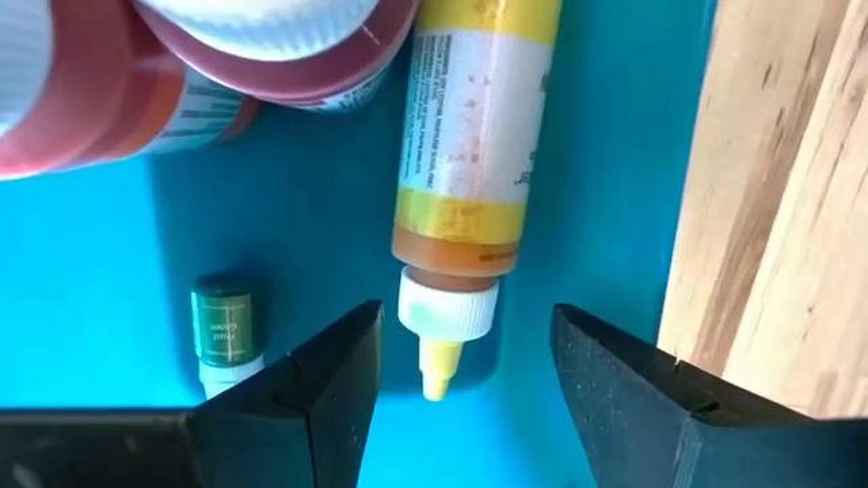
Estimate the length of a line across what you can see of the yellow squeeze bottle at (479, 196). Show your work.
Physical size ≈ 3.1 cm
Opposite edges: (397, 183), (526, 205)
Apparent size = √((526 - 397)² + (205 - 183)²) = 131 px
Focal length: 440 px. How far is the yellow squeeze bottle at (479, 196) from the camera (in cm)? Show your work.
Distance from the camera = focal length · physical size / apparent size = 440 · 3.1 / 131 = 10.4 cm
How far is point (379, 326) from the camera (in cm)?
9.6
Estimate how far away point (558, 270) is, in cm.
13.7
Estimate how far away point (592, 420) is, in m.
0.087
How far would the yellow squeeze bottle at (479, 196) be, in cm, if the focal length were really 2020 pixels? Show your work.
Distance from the camera = focal length · physical size / apparent size = 2020 · 3.1 / 131 = 47.8 cm
